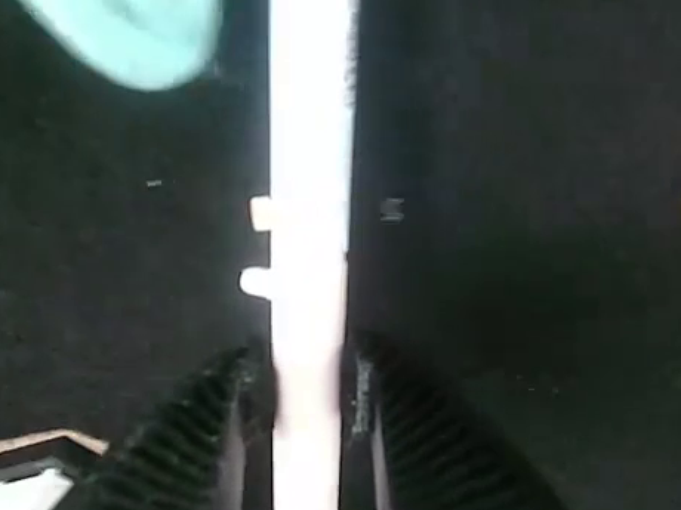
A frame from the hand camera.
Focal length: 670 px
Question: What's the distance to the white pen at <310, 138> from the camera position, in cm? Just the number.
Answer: 10.2

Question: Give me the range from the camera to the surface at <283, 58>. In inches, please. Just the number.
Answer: 3.8

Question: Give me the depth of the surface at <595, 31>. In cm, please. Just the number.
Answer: 10.7

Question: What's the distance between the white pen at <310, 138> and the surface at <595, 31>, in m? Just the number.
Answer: 0.049

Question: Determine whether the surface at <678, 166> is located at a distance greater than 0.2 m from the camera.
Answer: no

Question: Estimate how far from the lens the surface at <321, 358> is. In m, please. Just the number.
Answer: 0.120

